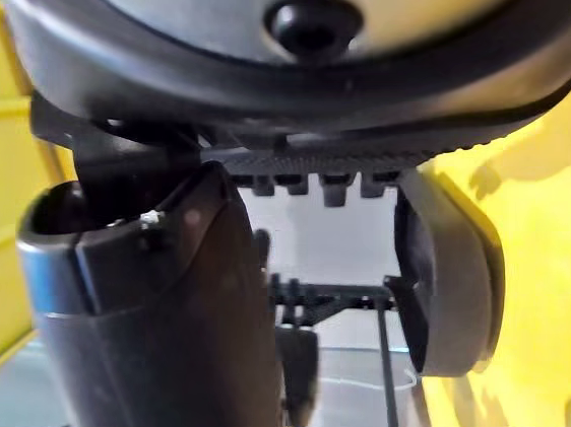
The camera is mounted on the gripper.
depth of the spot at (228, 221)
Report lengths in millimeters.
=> approximately 68 millimeters
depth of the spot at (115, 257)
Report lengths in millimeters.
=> approximately 49 millimeters
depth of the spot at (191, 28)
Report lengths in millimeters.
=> approximately 51 millimeters
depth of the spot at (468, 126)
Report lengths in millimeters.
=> approximately 66 millimeters
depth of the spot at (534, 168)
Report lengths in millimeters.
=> approximately 154 millimeters
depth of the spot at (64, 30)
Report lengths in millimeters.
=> approximately 51 millimeters
